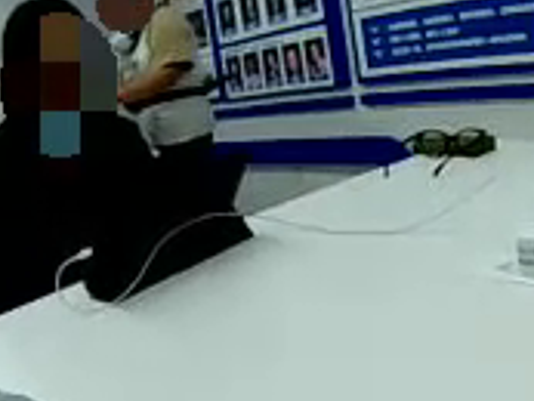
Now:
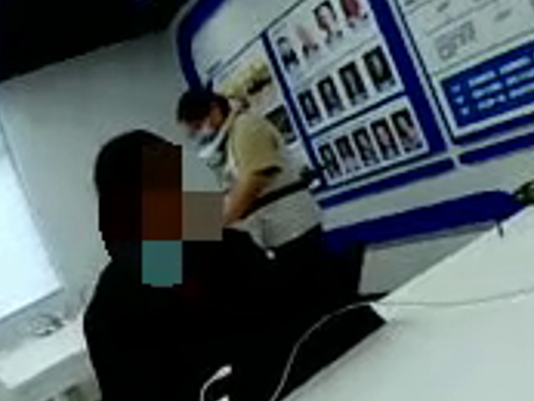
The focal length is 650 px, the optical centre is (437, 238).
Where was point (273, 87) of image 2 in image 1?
out of view
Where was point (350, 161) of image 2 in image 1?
[254, 78]
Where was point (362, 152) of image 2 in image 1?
[268, 72]
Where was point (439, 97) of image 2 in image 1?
[356, 34]
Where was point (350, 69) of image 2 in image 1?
out of view
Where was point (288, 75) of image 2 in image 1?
out of view
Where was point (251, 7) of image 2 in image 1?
out of view
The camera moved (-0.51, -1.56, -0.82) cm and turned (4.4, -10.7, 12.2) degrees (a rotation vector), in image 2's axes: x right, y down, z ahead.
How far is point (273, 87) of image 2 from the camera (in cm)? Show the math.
In image 1: out of view, so can't triangulate
Depth by eye ≈ 400.1 cm
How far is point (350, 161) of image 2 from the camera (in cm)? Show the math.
In image 1: (254, 78)
Lens distortion: too large to triangulate
Depth by eye ≈ 377.3 cm
